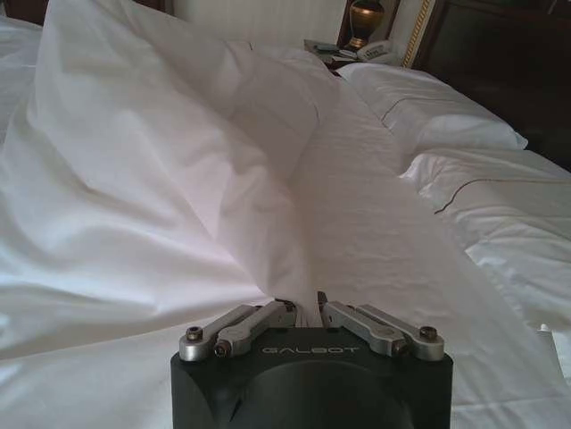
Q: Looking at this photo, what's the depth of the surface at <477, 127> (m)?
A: 1.068 meters
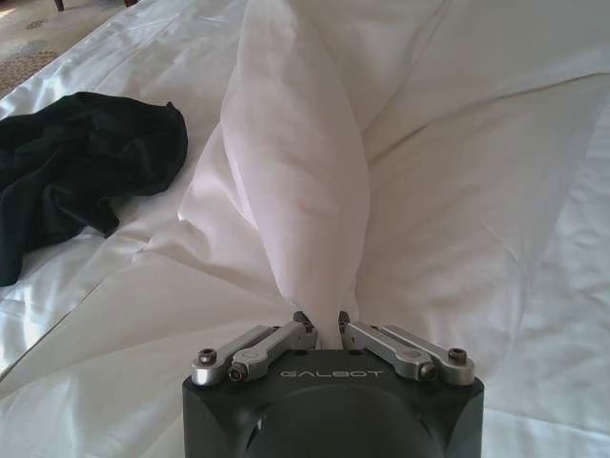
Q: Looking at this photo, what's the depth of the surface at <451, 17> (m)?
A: 0.397 meters
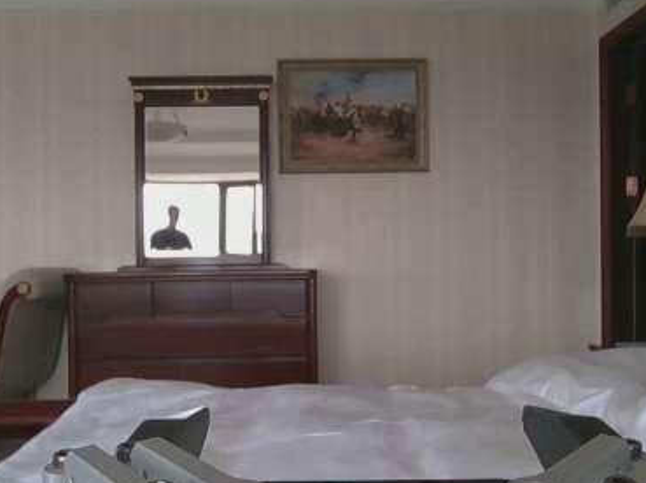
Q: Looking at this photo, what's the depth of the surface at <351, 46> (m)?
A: 3.725 meters
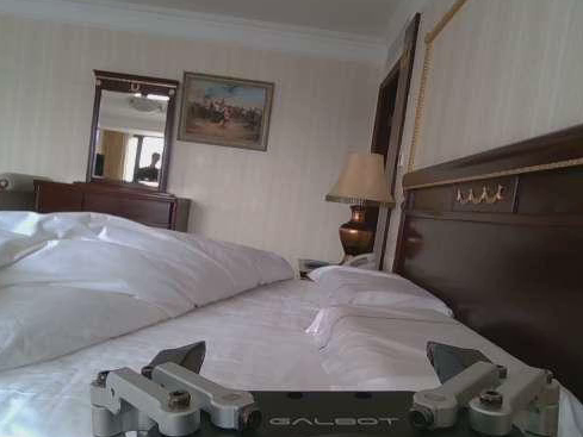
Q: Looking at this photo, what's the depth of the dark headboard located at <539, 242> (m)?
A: 1.135 meters
